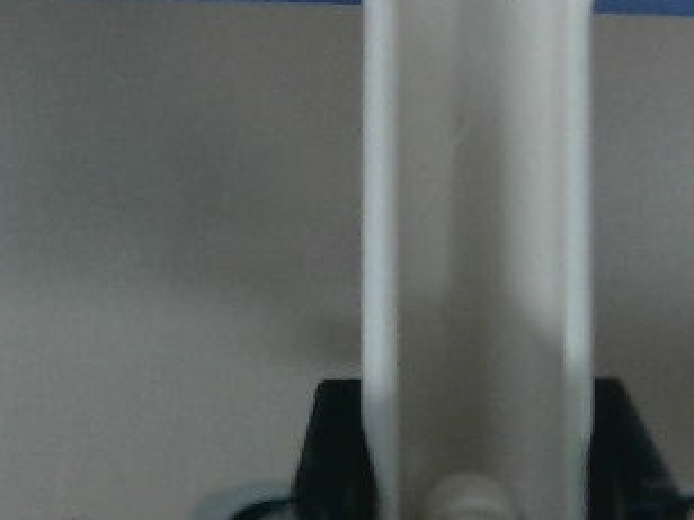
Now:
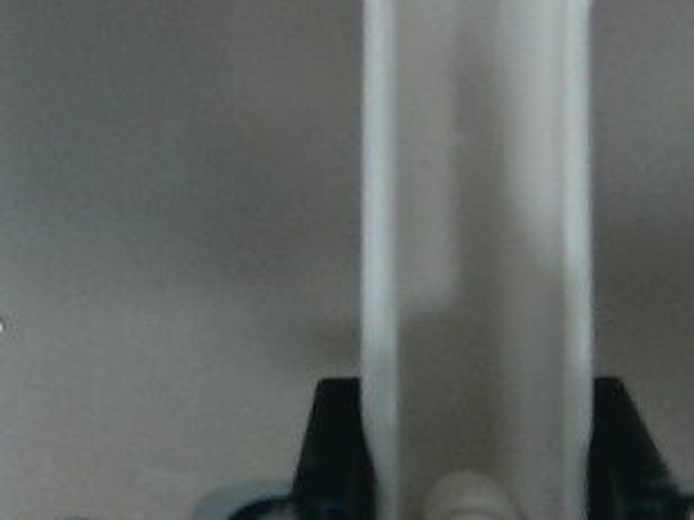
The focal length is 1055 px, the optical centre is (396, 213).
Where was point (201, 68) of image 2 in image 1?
[196, 188]
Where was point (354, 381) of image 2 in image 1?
on the gripper
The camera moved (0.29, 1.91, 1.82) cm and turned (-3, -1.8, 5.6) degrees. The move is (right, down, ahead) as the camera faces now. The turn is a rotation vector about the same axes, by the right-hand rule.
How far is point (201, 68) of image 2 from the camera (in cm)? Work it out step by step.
Same point in image 1: (196, 188)
Lens distortion: small
Without the rotation = (196, 188) rotated by (3, 1.8, -5.6) degrees = (226, 151)
Shift in y = 151 - 68 = 83 px
Pixels from centre = 151 - 213 = -62 px
Depth = (focal length · move down - pixels from centre · move ahead) / shift = (1055 · 1.91 - (-62) · 1.82) / 83 = (2015.05 - (-112.84)) / 83 = 2127.89 / 83 = 25.6 cm
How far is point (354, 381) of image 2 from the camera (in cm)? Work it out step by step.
Same point in image 1: it moves with the camera, so can't triangulate
Estimated depth ≈ 15.2 cm
